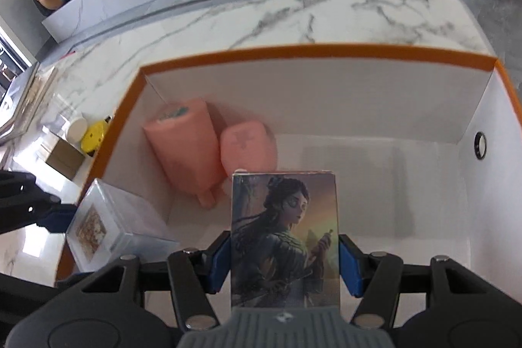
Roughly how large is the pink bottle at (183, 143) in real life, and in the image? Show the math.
Real size ≈ 10.3 cm
Opposite edges: (170, 103), (204, 207)
Apparent size = √((204 − 170)² + (207 − 103)²) = 109 px
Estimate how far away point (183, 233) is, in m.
0.266
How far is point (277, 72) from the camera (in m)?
0.210
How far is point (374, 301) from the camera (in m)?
0.066
